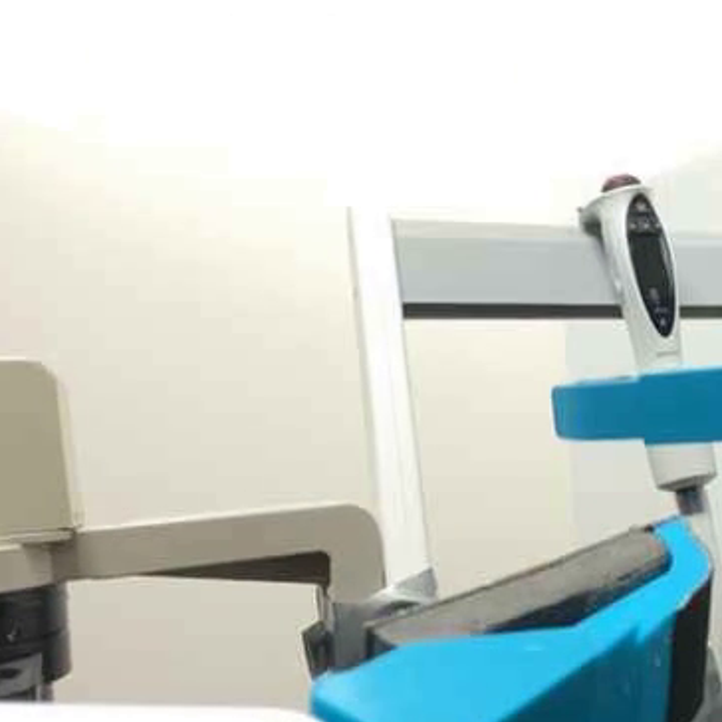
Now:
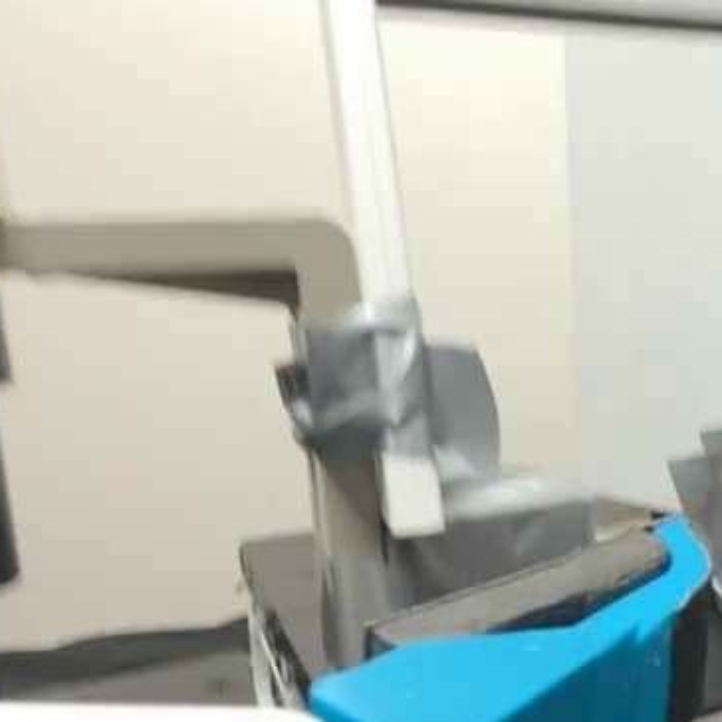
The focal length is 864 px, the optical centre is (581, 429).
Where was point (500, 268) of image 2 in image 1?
[505, 468]
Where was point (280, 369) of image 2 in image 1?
[308, 635]
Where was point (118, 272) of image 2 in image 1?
[173, 569]
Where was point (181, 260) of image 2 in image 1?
[228, 554]
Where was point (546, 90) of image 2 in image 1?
hidden
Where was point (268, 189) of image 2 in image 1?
[290, 405]
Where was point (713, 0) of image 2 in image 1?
[688, 290]
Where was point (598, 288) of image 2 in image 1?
[597, 501]
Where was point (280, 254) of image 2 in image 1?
[315, 542]
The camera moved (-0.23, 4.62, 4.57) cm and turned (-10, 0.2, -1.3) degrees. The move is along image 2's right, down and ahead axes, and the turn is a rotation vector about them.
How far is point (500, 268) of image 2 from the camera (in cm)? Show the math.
Match in image 1: (505, 468)
Lens distortion: small
With the camera's turn undone = (505, 468) rotated by (10, -0.2, 1.3) degrees = (502, 315)
Parallax in y = 315 - 268 = 47 px
Pixels from centre = 315 - 429 = -114 px
Depth = (focal length * move down - pixels from centre * move ahead) / parallax = (864 * 4.62 - (-114) * 4.57) / 47 = (3991.68 - (-520.98)) / 47 = 4512.66 / 47 = 96.0 cm
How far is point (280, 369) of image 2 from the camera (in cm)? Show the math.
Match in image 1: (308, 635)
Lens distortion: small
With the camera's turn undone = (308, 635) rotated by (10, -0.2, 1.3) degrees = (309, 475)
Parallax in y = 475 - 369 = 106 px
Pixels from centre = 475 - 429 = 46 px
Depth = (focal length * move down - pixels from centre * move ahead) / parallax = (864 * 4.62 - 46 * 4.57) / 106 = (3991.68 - 210.22) / 106 = 3781.46 / 106 = 35.7 cm
